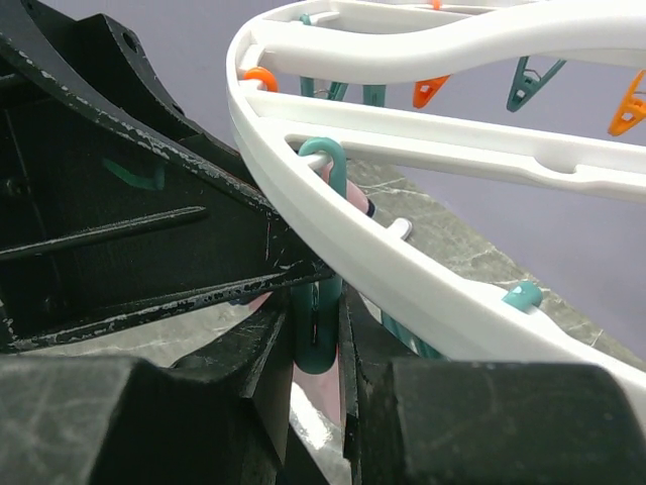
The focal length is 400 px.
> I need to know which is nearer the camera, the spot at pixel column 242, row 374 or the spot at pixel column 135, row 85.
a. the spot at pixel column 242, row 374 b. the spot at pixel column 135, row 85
a
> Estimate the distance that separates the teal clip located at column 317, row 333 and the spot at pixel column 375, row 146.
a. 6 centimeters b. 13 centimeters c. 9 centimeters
a
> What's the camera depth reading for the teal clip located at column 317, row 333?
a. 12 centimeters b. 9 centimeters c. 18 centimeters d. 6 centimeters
a
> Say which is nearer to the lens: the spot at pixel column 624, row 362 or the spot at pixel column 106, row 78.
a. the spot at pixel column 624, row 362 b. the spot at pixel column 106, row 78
b
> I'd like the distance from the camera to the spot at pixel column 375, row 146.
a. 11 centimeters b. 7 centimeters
a
